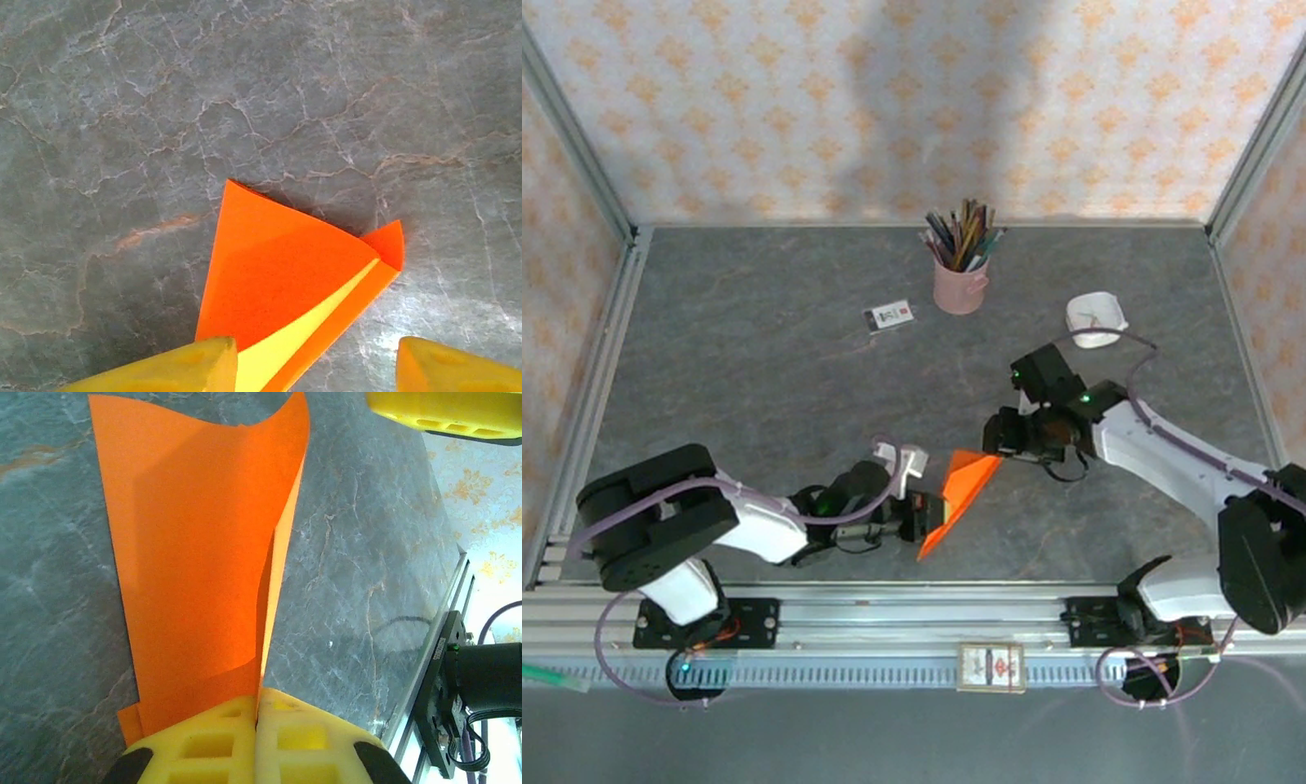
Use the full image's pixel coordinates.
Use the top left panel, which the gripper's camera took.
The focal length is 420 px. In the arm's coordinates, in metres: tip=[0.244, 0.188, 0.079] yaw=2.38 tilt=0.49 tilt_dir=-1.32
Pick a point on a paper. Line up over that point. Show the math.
Paper: at (285, 267)
Going straight down, the gripper lands at: (389, 266)
Error right in the picture ≈ -0.038 m
Error up in the picture ≈ -0.004 m
Picture right, in the arm's axes = (cos(yaw), sin(yaw)) = (cos(2.38), sin(2.38)) = (-0.724, 0.690)
Picture up, in the arm's axes = (-sin(yaw), cos(yaw)) = (-0.690, -0.724)
Move = error right · picture right + error up · picture up = -0.038 · (-0.724, 0.690) + (-0.004) · (-0.690, -0.724) = (0.030, -0.023) m
Goal = tip + move = (0.244, 0.188) + (0.030, -0.023) = (0.274, 0.165) m
Distance to move = √(0.030² + (-0.023)²) = 0.038 m
Already lined up (within 0.02 m)? 0.038 ≥ 0.02, so no
